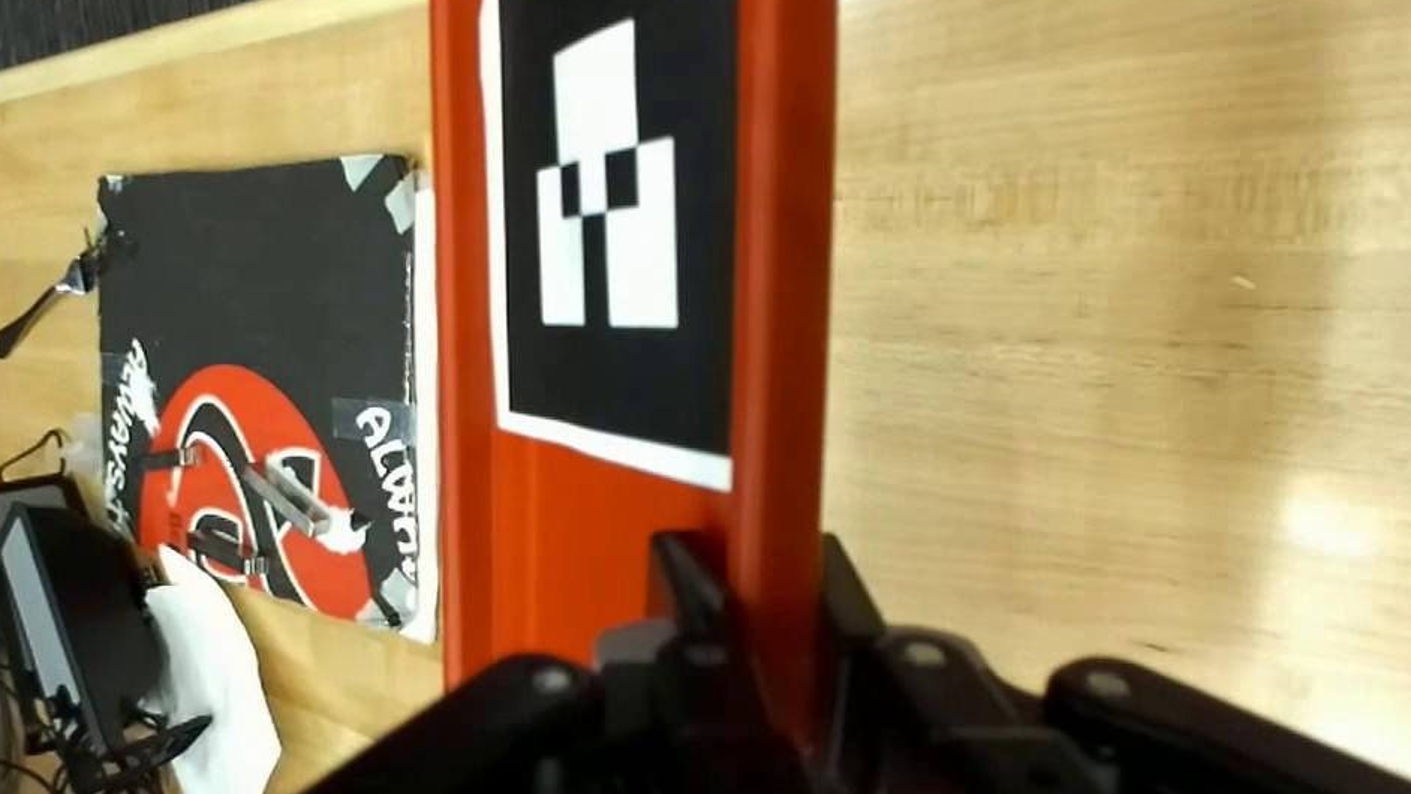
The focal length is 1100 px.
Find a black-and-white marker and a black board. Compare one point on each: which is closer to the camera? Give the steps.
Black-and-white marker: pixel (619, 210), depth ≈ 18.4 cm
Black board: pixel (258, 256), depth ≈ 54.8 cm
Comparison: 18.4 < 54.8
Answer: black-and-white marker
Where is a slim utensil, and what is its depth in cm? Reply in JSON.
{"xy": [41, 307], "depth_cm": 73.0}
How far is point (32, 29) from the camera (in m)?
2.681
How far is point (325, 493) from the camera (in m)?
0.532
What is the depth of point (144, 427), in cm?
63.9
